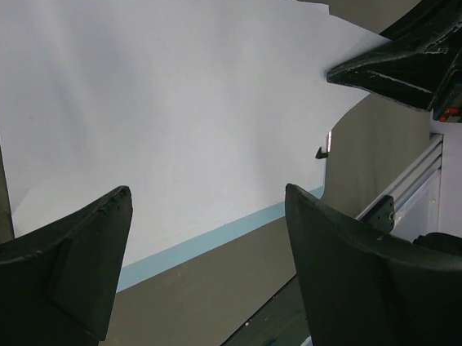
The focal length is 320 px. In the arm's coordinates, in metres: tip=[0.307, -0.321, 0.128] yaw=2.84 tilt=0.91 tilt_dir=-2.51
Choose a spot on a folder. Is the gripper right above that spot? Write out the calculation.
Folder: pixel (217, 236)
Where the gripper would land: (118, 157)
Offset right in the image ≈ 0.098 m
Offset up in the image ≈ -0.093 m
Image right, in the arm's axes = (cos(yaw), sin(yaw)) = (cos(2.84), sin(2.84)) = (-0.955, 0.297)
Image up, in the arm's axes = (-sin(yaw), cos(yaw)) = (-0.297, -0.955)
Move = offset right · image right + offset up · image up = 0.098 · (-0.955, 0.297) + (-0.093) · (-0.297, -0.955) = (-0.066, 0.118) m
Goal = tip + move = (0.307, -0.321) + (-0.066, 0.118) = (0.241, -0.203) m
Length of the move = √((-0.066)² + 0.118²) = 0.135 m
Lined up (within 0.02 m)? 0.135 ≥ 0.02, so no
